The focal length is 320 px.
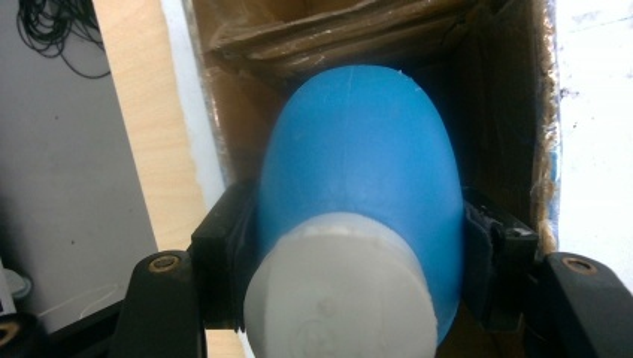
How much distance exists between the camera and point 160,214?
34.3 cm

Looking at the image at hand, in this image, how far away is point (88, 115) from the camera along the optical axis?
1.097 m

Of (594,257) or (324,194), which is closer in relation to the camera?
(324,194)

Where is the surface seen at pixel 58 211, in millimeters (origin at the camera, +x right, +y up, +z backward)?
(-960, -122, -1200)

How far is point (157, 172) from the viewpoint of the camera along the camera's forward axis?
1.096ft

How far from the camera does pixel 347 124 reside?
81 mm

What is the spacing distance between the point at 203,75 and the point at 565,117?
24.5 centimetres

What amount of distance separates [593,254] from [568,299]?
24.5cm

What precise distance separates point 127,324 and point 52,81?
1.425 m

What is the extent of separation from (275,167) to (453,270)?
5.2 centimetres

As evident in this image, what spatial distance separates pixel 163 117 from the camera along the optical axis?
0.321m

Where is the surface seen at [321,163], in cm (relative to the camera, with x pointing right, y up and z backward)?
(0.2, 0.4, -7.8)

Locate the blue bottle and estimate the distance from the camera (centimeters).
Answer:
(359,172), 7.5 centimeters

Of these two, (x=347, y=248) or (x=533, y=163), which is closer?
(x=347, y=248)

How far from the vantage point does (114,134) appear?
3.553 feet

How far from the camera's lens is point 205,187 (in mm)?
310

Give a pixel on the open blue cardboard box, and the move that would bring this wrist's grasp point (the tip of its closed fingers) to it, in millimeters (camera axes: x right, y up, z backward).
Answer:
[523,112], offset (52, 27, 15)

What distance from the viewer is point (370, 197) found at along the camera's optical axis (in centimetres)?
7.3

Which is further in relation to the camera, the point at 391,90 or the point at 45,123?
the point at 45,123
